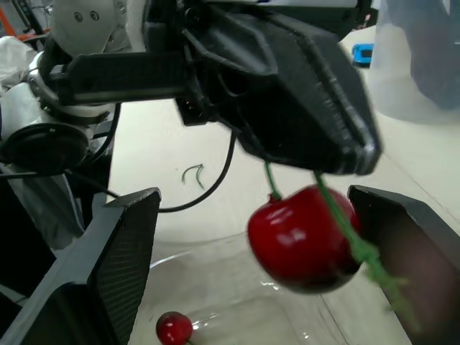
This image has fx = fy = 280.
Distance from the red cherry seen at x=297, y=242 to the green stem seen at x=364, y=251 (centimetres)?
1.7 cm.

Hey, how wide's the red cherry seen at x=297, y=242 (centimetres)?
2.5 cm.

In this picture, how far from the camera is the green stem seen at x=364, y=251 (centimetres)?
7.2 cm.

